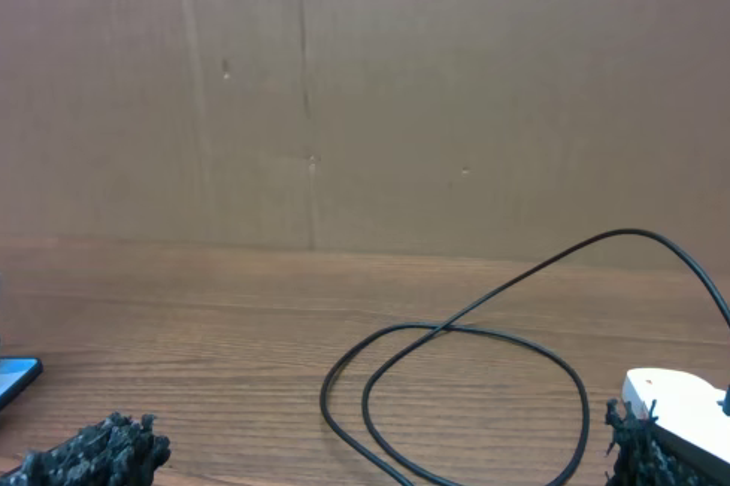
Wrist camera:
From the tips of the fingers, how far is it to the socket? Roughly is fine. 11 inches.
